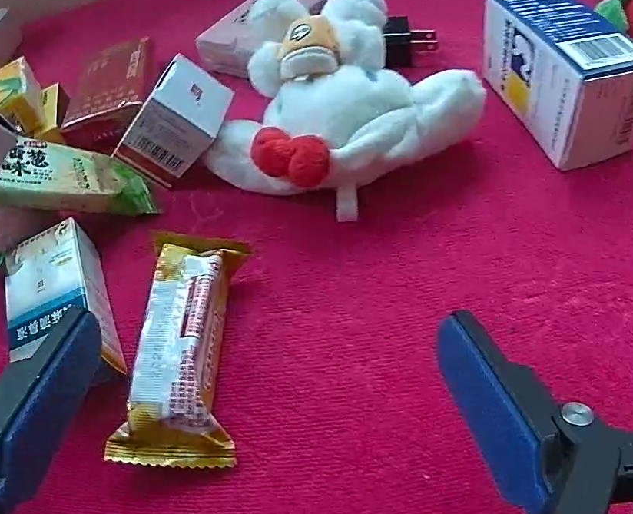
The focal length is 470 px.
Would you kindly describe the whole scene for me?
Several small boxes, wrapped snacks and a white plush toy are spread out on a bright pink-red cloth surface. Two blue-padded gripper fingers reach in from the bottom left and right. A black plug with metal prongs can be seen near the top.
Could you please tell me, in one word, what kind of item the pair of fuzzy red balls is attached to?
Plushie
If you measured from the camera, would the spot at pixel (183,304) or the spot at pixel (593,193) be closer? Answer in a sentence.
The closer one is the spot at pixel (183,304).
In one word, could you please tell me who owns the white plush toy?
Unknown
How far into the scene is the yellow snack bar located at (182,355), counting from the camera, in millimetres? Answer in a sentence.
The camera is 139 millimeters from the yellow snack bar located at (182,355).
